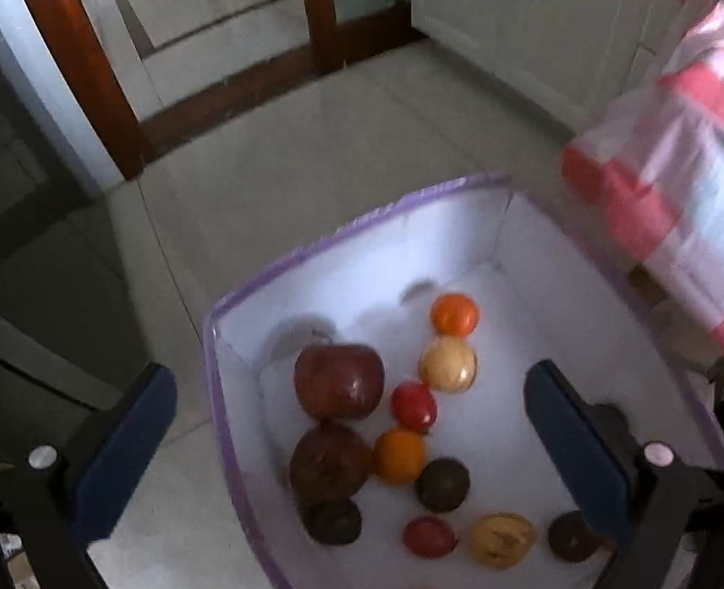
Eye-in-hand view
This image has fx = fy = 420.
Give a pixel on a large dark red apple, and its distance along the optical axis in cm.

(x=338, y=382), 27 centimeters

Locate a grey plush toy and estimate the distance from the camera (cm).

There isn't a grey plush toy in this view.

